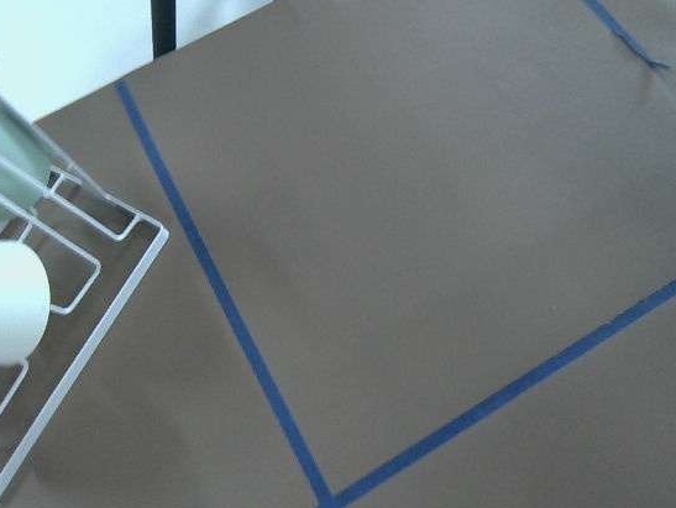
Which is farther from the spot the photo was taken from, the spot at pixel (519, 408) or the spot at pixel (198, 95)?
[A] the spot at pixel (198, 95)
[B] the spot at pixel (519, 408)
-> A
